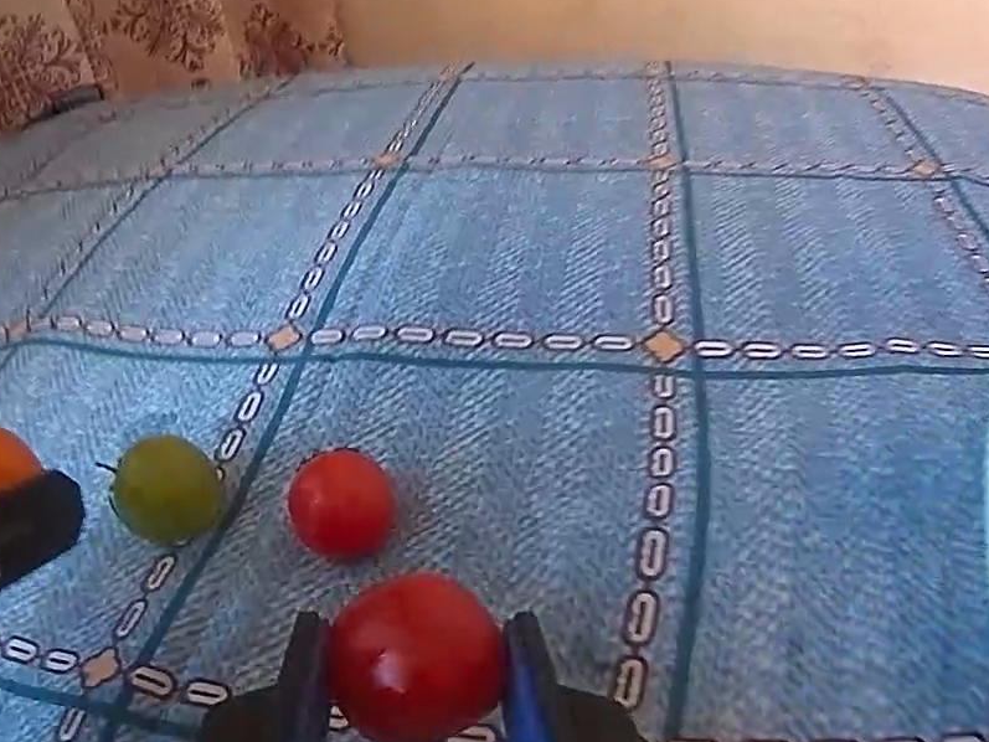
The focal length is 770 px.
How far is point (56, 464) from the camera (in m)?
0.233
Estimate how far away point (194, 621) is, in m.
0.184
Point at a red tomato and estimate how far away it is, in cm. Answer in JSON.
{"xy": [415, 650], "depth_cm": 10.9}
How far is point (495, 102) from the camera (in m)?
0.381
